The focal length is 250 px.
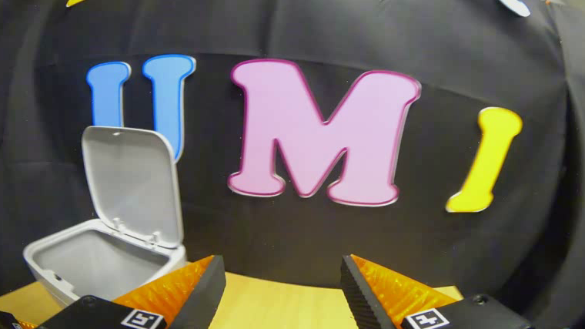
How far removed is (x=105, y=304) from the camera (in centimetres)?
5.9

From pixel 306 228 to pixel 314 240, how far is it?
0.148 ft

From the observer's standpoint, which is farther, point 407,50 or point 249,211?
point 249,211

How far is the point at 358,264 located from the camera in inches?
5.11

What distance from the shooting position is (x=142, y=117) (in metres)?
0.50

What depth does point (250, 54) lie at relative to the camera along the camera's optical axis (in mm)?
453

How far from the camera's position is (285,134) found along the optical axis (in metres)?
0.48

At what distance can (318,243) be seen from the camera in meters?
0.57

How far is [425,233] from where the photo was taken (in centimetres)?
54.2

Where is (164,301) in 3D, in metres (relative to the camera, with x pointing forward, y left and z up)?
(0.082, 0.056, -0.071)

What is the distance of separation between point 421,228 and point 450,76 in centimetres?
41.8

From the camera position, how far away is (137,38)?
0.45 meters

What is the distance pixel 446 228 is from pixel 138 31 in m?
0.99

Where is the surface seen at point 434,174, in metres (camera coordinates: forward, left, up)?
(0.496, -0.327, -0.028)

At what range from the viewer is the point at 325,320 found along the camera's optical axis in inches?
19.55

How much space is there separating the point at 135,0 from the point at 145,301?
0.76m

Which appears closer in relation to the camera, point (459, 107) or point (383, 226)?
point (459, 107)

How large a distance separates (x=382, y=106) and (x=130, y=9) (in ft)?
2.30

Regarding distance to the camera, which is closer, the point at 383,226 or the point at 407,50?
the point at 407,50

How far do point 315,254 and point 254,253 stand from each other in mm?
157

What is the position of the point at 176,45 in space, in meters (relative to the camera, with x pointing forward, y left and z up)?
(0.445, 0.257, 0.306)
